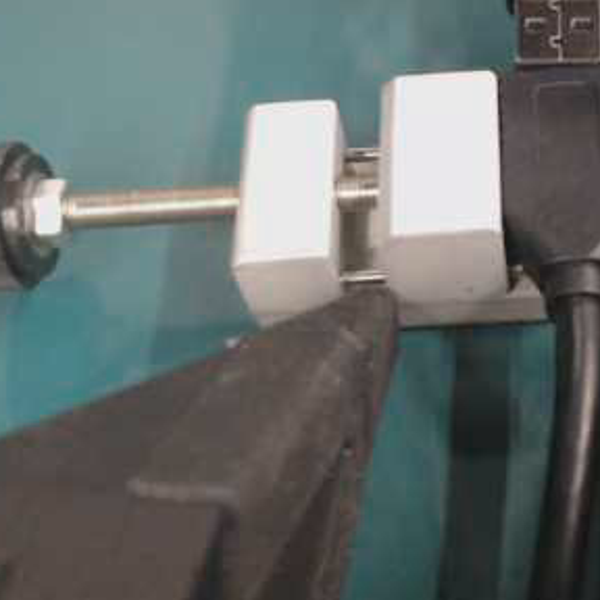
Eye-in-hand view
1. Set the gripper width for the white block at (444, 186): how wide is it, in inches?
It's about 0.5 inches across.
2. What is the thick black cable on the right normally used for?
It is normally used to carry power or signals between devices.
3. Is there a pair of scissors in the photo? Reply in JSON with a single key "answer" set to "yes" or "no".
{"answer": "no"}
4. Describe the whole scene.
Two pale blocks sit side by side on a teal surface, joined by metal rods, with a threaded metal rod running out to a dark round part on the left. A black plug with a thick cable is on the right, and a metal USB plug is partly visible at the top. A dark gripper finger reaches in from the lower left towards the blocks.
